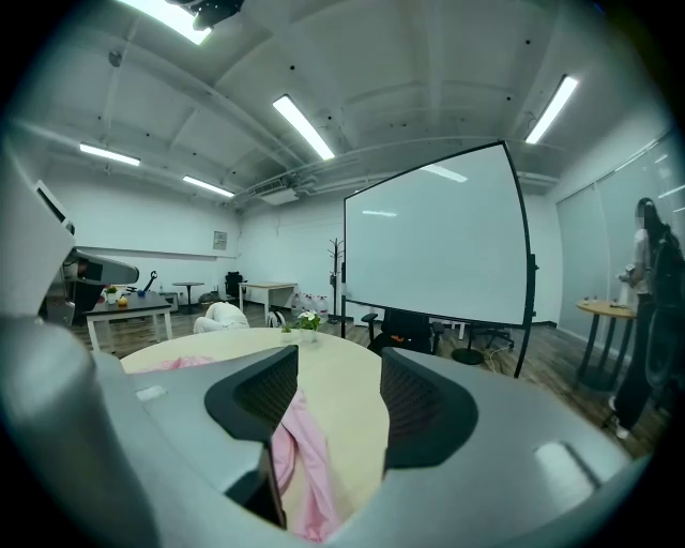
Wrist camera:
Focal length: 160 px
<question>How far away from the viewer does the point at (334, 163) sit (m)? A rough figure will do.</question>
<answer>3.00</answer>
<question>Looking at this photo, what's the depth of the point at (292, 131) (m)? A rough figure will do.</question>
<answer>2.31</answer>
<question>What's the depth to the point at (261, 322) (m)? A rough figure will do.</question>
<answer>2.99</answer>
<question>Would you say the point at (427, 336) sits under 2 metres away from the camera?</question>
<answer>Yes</answer>
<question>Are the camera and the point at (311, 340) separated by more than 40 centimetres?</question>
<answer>Yes</answer>
